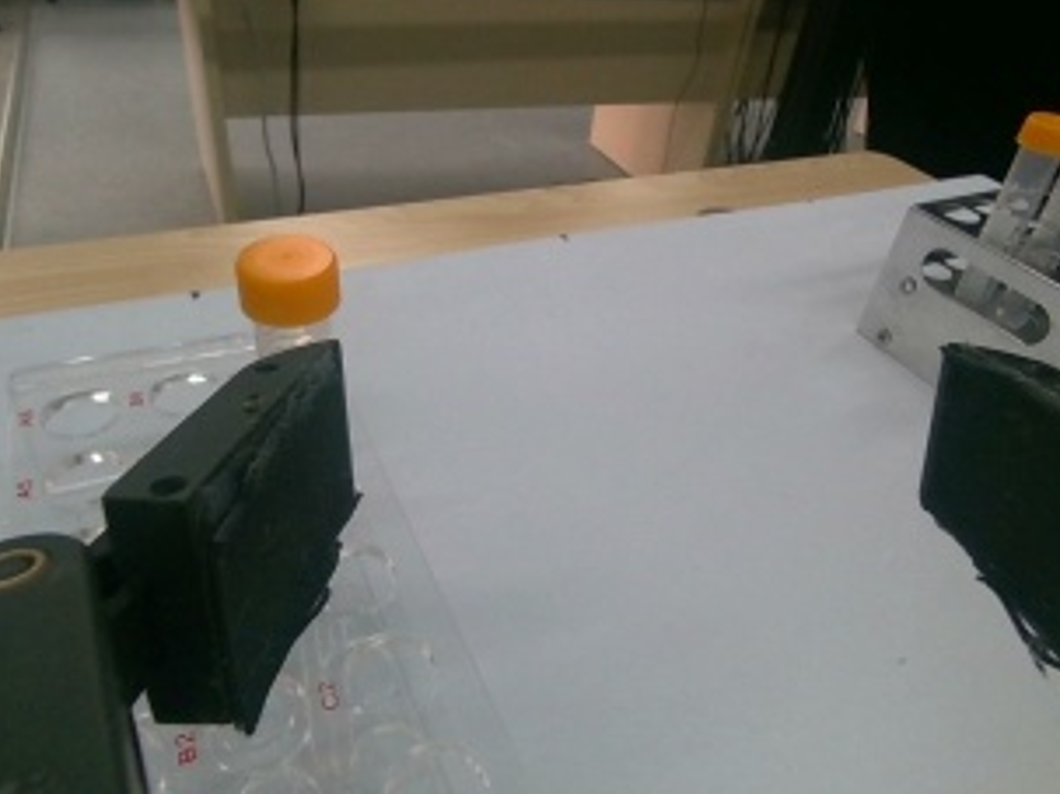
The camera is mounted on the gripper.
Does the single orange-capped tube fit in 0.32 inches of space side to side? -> no
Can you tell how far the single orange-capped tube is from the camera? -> 6.1 inches
